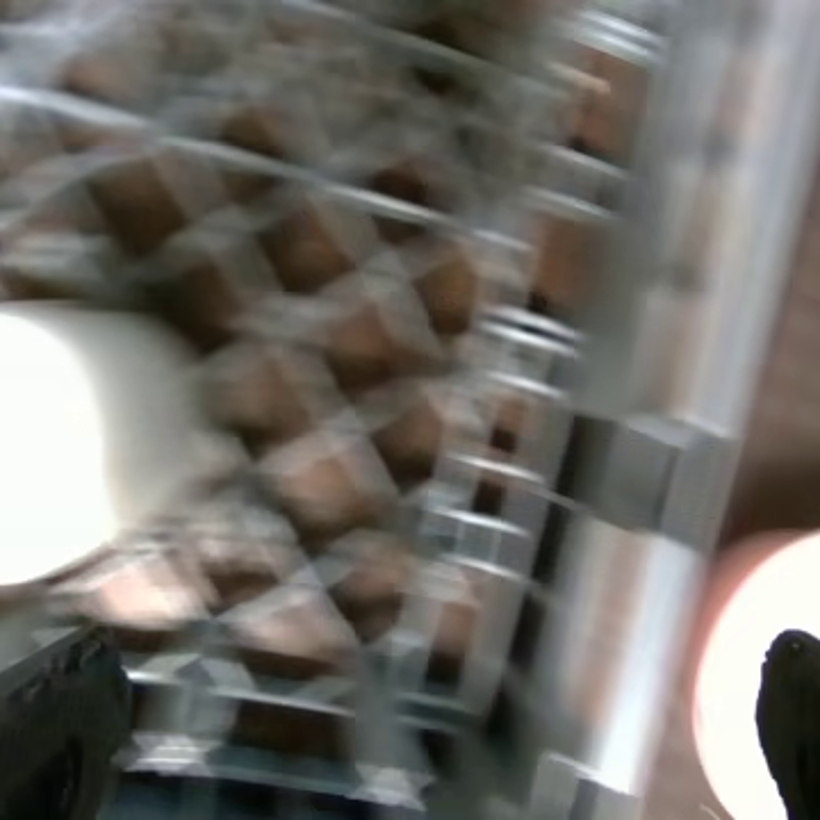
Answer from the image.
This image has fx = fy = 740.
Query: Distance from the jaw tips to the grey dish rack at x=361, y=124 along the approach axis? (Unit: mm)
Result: about 197 mm
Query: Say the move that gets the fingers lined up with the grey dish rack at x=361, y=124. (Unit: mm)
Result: 25 mm left, then 49 mm up
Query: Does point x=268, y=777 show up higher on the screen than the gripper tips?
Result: no
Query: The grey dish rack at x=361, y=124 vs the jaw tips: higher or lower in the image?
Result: higher
